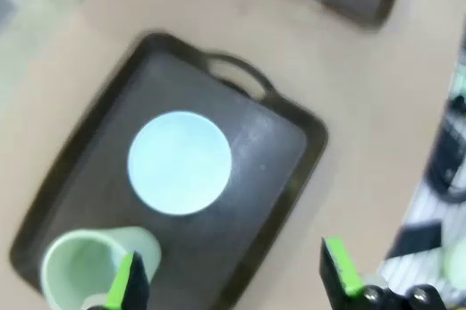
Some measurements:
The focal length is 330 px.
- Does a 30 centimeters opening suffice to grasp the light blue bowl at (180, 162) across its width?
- yes
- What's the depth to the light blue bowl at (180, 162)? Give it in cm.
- 35.4 centimeters
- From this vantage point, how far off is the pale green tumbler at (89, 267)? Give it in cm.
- 31.2 centimeters
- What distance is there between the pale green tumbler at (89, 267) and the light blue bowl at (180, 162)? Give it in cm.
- 15.4 centimeters
